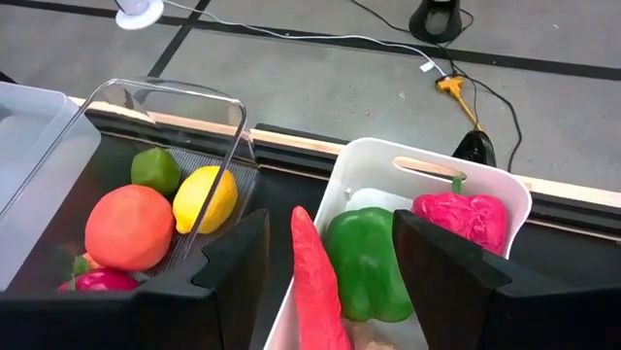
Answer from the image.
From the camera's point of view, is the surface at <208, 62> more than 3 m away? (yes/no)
No.
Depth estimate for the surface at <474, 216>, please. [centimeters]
Around 22.6 cm.
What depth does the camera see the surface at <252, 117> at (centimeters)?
Around 144.9 cm.
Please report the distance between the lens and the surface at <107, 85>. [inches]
Around 11.3 in.
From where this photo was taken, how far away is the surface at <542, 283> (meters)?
Around 0.061 m.
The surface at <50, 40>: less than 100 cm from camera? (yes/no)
No.
